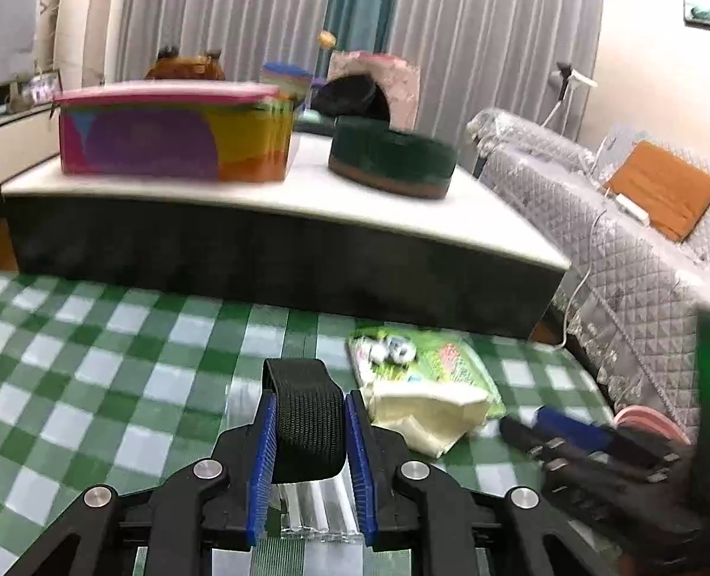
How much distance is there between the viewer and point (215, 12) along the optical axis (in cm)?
148.9

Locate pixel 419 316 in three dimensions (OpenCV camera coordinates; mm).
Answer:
(61, 26, 340)

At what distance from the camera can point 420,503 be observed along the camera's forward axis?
68 millimetres

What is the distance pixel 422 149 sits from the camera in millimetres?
341

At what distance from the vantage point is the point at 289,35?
1.630m

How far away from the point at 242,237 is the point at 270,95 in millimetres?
134

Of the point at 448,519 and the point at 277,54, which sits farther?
the point at 277,54

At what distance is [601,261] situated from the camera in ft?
2.697

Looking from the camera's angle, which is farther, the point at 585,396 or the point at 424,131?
the point at 424,131

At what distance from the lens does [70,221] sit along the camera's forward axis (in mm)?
257

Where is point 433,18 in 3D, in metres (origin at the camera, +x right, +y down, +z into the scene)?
(0.495, -1.537, 1.633)

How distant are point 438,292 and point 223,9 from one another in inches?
82.26

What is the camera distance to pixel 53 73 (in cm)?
100.5

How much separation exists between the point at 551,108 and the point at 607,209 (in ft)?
4.688

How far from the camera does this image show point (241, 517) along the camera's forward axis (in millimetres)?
61

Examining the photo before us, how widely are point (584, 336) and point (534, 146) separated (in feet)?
3.592

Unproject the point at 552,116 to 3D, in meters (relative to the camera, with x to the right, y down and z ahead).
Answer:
(1.250, -1.064, 1.846)

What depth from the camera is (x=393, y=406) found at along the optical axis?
0.729 ft

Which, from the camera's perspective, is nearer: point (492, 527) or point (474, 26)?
point (492, 527)

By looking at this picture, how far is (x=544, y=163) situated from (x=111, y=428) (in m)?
1.769

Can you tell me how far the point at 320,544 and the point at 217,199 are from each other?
25.3cm

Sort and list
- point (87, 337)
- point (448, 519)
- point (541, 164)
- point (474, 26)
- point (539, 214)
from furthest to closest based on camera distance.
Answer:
point (474, 26) → point (541, 164) → point (539, 214) → point (87, 337) → point (448, 519)

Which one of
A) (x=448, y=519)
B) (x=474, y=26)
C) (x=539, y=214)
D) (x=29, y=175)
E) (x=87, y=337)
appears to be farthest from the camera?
(x=474, y=26)
